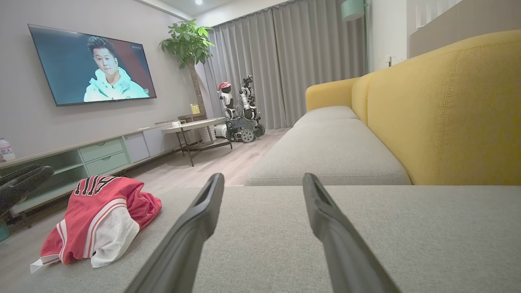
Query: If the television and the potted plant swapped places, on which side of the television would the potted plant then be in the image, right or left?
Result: Left
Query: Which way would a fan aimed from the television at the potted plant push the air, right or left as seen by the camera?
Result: Right
